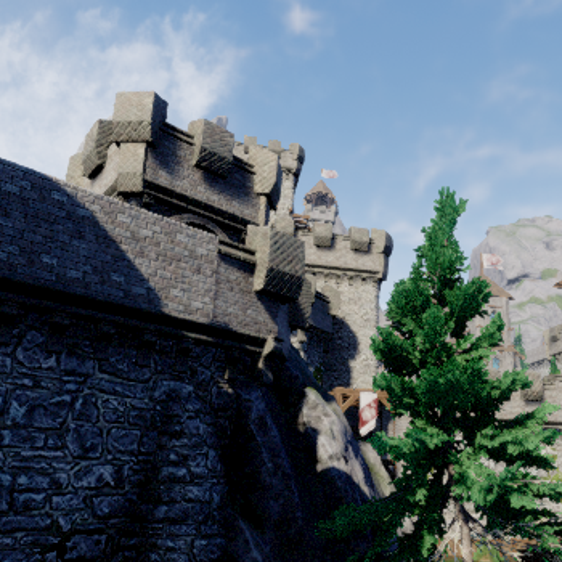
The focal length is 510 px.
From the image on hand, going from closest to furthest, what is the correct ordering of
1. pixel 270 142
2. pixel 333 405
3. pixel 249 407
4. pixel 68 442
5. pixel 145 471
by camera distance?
pixel 68 442, pixel 145 471, pixel 249 407, pixel 333 405, pixel 270 142

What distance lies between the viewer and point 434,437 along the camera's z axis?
1036cm

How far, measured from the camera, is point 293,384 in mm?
16668

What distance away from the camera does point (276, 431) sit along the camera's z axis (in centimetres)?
1379

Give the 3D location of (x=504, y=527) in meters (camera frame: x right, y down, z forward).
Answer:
(4.56, 5.01, 9.59)

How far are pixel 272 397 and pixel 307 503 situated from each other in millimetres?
3349

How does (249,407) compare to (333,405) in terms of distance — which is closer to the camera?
(249,407)

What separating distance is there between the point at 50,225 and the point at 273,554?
356 inches

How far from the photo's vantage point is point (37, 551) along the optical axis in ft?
33.8

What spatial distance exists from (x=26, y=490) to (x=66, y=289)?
4.25 metres

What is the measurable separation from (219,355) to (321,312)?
72.7 ft

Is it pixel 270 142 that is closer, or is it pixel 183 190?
pixel 183 190

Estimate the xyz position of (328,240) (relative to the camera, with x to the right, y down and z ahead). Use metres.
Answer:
(3.81, -3.03, 40.49)

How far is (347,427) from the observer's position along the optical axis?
16278 millimetres

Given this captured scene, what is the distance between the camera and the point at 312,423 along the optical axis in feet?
49.5

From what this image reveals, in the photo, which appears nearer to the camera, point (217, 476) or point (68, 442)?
point (68, 442)

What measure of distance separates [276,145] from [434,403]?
4888 cm

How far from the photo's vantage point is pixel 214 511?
11.6m

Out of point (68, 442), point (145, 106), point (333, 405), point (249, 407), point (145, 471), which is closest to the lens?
point (68, 442)

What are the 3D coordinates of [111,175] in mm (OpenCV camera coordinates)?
(-5949, -3624, 19516)

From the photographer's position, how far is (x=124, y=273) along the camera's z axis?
41.4ft

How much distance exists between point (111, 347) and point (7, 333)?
7.16ft

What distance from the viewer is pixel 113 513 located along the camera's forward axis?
1137 cm
